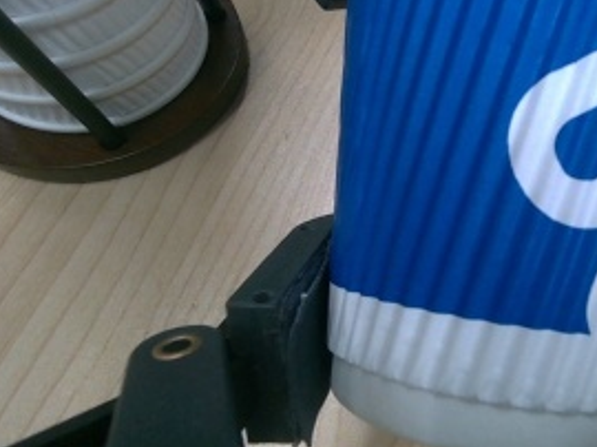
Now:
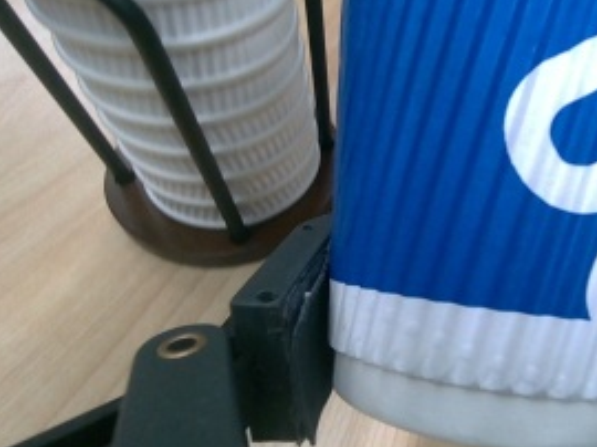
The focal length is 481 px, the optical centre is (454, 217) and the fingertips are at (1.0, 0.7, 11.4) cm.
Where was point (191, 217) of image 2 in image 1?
[40, 120]
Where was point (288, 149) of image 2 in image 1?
[156, 19]
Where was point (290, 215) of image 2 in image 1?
[177, 109]
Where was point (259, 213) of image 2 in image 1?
[132, 108]
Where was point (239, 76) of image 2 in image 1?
out of view
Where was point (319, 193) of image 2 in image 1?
[212, 79]
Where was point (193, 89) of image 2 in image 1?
out of view
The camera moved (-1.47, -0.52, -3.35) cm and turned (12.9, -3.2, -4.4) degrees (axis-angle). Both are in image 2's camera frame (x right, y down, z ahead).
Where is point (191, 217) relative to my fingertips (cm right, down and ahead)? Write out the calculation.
Same point in image 1: (40, 120)
Lens distortion: small
With the camera's turn undone = (40, 120) rotated by (-12.9, 3.2, 4.4) degrees = (98, 203)
Shift in x = 98 - 191 = -93 px
Pixels from centre = 98 - 454 = -356 px
Depth = (focal length · move right - pixels from centre · move ahead) / shift = (481 · (-1.47) - (-356) · (-3.35)) / (-93) = (-707.07 - 1192.6) / (-93) = -1899.67 / (-93) = 20.4 cm
Right of the camera = (x - centre x) · depth / focal length = (191 - 454) · 20.4 / 481 = -11.2 cm
Down from the camera = (y - centre y) · depth / focal length = (217 - 217) · 20.4 / 481 = 0.0 cm
Offset = (right, down, depth) - fingertips = (-11.2, 0.0, 20.4) - (1.0, 0.7, 11.4) = (-12.2, -0.7, 9.0) cm
Between the fingers? no
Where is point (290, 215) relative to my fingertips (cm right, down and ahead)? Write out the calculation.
Same point in image 1: (177, 109)
Lens distortion: small
With the camera's turn undone = (177, 109) rotated by (-12.9, 3.2, 4.4) degrees = (223, 202)
Shift in x = 223 - 290 = -67 px
Pixels from centre = 223 - 454 = -231 px
Depth = (focal length · move right - pixels from centre · move ahead) / shift = (481 · (-1.47) - (-231) · (-3.35)) / (-67) = (-707.07 - 773.85) / (-67) = -1480.92 / (-67) = 22.1 cm
Right of the camera = (x - centre x) · depth / focal length = (290 - 454) · 22.1 / 481 = -7.5 cm
Down from the camera = (y - centre y) · depth / focal length = (215 - 217) · 22.1 / 481 = -0.1 cm
Offset = (right, down, depth) - fingertips = (-7.5, -0.1, 22.1) - (1.0, 0.7, 11.4) = (-8.5, -0.8, 10.7) cm
Between the fingers? no
